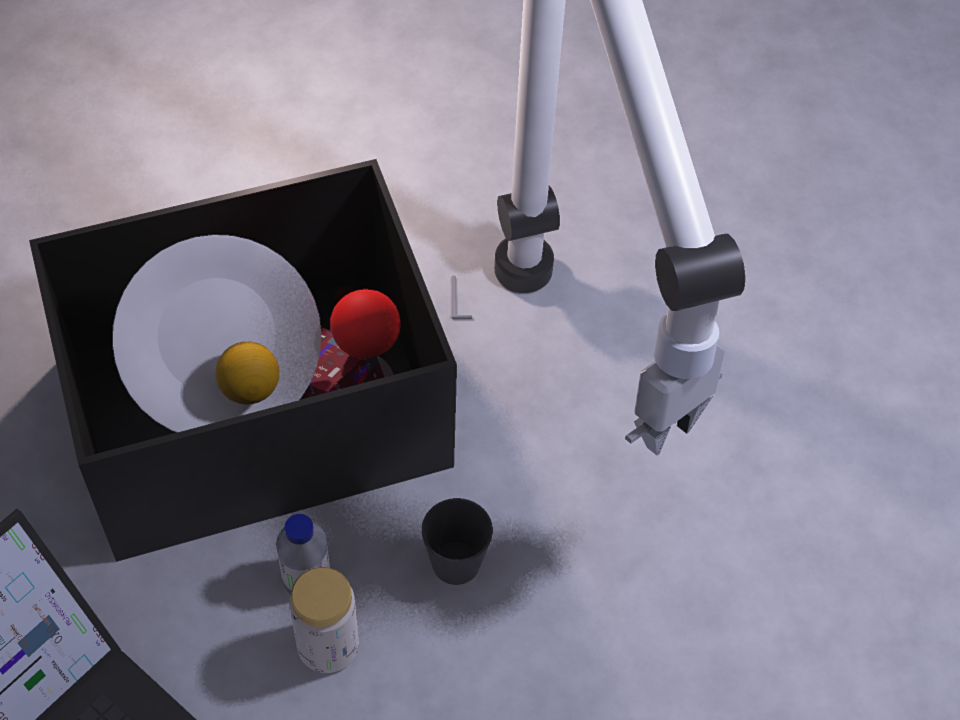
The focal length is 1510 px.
The distance between the lens and the plate at pixel x=207, y=319 is 1.67 m.
From where the picture was taken, the bottle at pixel x=300, y=548 is about 1.60 m away.
The depth of the cup at pixel x=456, y=539 is 1.72 m.
The distance from the camera to the jar at pixel x=324, y=619 is 1.52 m.
The surface at x=657, y=599 lies at a distance from the bottle at pixel x=300, y=548 of about 0.41 m.
